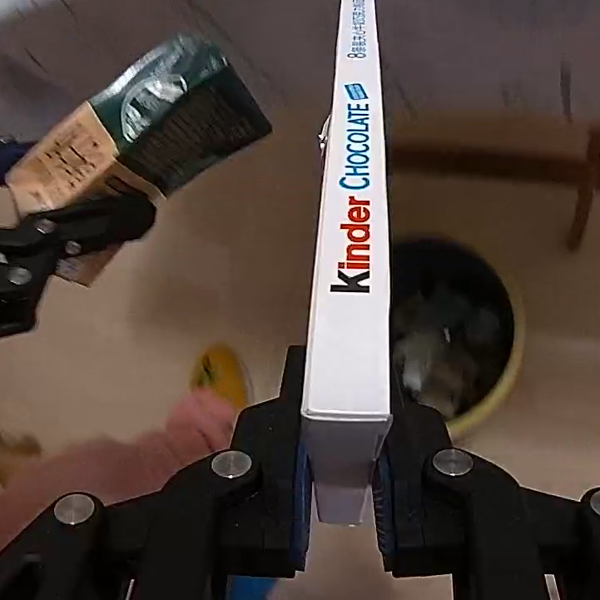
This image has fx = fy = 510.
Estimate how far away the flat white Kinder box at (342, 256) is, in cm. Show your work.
Actual size: about 1.3 cm
Edges: (314, 256), (389, 258)
Size in the image = sqrt((389 - 314)^2 + (258 - 256)^2) = 75 px
Depth = focal length * actual size / size in the image = 510 * 1.3 / 75 = 8.8 cm
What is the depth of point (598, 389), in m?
0.64
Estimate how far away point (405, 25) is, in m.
0.23
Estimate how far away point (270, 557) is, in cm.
6.8
